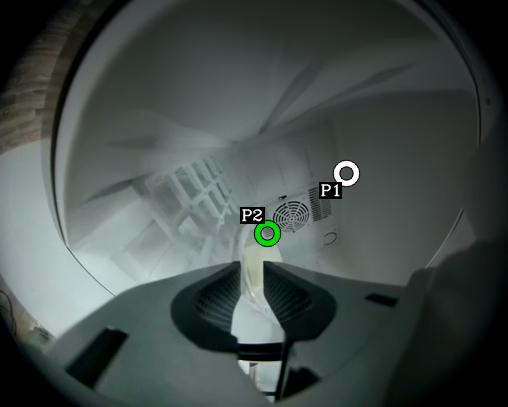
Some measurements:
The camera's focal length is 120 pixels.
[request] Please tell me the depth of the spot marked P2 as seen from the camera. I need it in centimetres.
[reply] About 28.2cm.
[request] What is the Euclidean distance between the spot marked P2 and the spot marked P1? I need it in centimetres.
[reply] About 21.5cm.
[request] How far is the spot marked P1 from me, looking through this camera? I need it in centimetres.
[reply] About 19.4cm.
